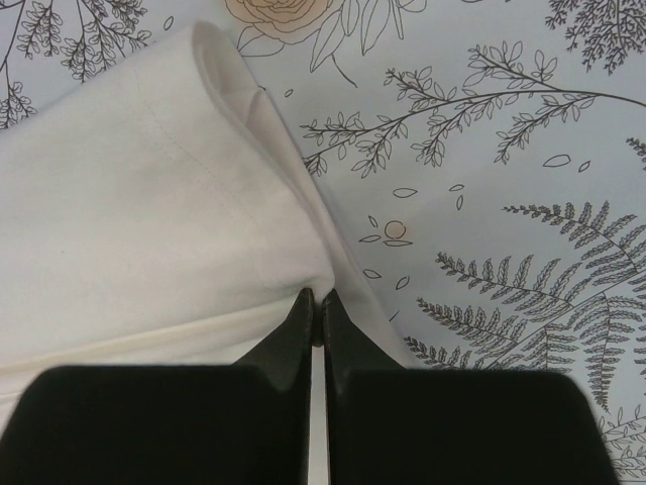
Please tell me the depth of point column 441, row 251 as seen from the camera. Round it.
approx. 6 inches
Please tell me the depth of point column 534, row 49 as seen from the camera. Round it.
approx. 5 inches
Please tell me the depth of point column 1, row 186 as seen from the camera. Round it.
approx. 6 inches
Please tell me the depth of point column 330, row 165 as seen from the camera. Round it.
approx. 5 inches
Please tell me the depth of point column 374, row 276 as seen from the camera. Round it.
approx. 6 inches
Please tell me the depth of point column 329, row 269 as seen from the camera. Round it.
approx. 6 inches
